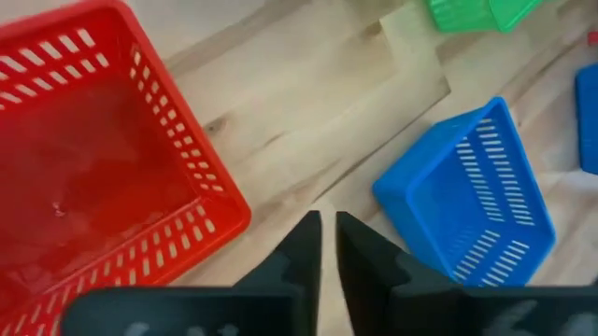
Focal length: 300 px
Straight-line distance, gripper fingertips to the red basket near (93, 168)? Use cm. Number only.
14.2
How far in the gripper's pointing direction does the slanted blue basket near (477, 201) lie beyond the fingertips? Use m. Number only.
0.177
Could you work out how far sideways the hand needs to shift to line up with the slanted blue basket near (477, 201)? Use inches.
right by 6.5
